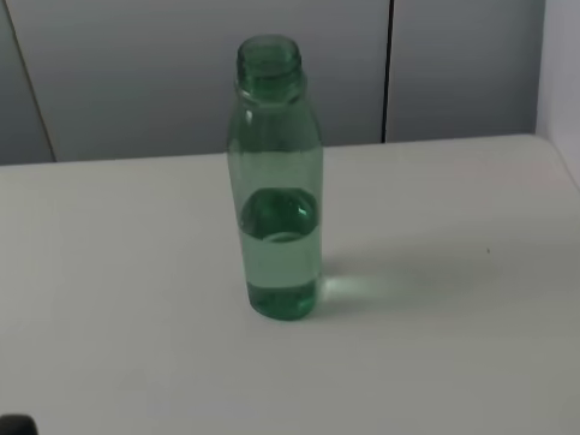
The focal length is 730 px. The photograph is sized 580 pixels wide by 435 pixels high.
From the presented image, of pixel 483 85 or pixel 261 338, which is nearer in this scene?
pixel 261 338

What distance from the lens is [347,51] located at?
88.6cm

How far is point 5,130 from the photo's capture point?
36.28 inches

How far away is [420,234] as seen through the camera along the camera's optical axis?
663 millimetres

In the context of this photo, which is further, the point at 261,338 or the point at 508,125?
the point at 508,125

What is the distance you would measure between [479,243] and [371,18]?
1.107ft

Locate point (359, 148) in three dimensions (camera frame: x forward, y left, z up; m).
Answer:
(0.784, -0.075, 0.074)

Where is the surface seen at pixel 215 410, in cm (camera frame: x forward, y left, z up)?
(52.3, 5.3, -13.9)

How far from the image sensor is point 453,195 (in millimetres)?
706

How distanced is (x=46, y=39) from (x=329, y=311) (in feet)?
1.608

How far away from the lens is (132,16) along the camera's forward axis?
2.762ft

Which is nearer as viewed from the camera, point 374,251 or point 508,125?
point 374,251

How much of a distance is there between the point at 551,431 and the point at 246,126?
296 millimetres

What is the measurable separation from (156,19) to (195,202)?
0.258 m

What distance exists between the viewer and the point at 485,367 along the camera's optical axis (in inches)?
21.53

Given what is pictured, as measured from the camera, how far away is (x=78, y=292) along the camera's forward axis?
617mm

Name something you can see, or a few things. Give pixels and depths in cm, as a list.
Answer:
- bottle (277, 186): 49.6 cm

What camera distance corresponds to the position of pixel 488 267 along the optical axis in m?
0.628
